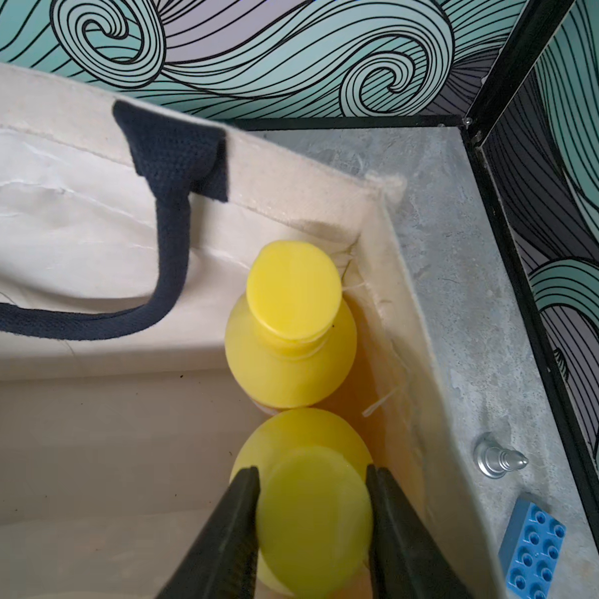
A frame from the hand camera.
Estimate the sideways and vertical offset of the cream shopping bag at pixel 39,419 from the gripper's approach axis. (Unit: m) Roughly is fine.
left by 0.23 m, down by 0.13 m
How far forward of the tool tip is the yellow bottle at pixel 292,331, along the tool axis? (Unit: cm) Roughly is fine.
2 cm
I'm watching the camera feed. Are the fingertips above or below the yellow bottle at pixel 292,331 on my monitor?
below
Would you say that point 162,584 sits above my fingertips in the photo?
nope
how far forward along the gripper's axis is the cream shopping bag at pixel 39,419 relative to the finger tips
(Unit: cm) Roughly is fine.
15 cm
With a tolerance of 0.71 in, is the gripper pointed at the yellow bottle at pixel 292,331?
nope
